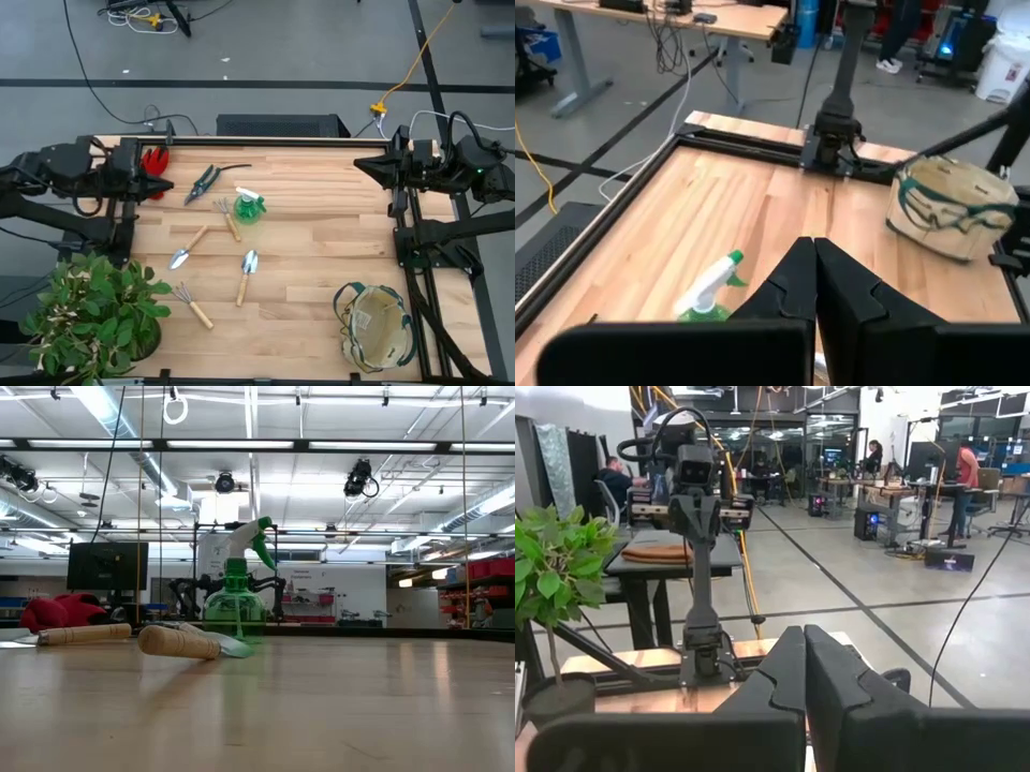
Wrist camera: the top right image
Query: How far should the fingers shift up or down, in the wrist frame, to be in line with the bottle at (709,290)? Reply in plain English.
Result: Roughly 17.5 cm down.
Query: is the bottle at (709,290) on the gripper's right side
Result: No
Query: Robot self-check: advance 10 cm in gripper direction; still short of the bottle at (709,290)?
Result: Yes
